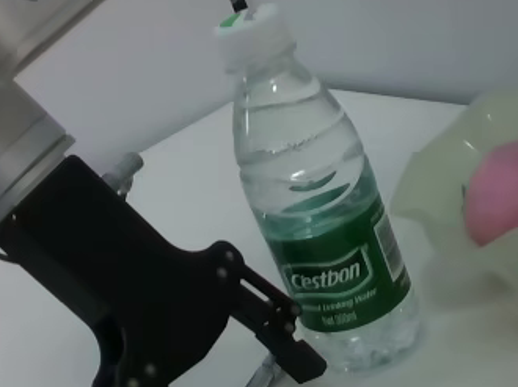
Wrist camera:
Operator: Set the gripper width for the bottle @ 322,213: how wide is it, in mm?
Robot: 58mm
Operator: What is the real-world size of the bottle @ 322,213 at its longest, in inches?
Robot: 7.0in
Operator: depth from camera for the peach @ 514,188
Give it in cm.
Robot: 46.6cm
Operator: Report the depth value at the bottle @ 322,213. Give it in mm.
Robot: 423mm
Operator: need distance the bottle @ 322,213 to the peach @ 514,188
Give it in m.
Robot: 0.105m
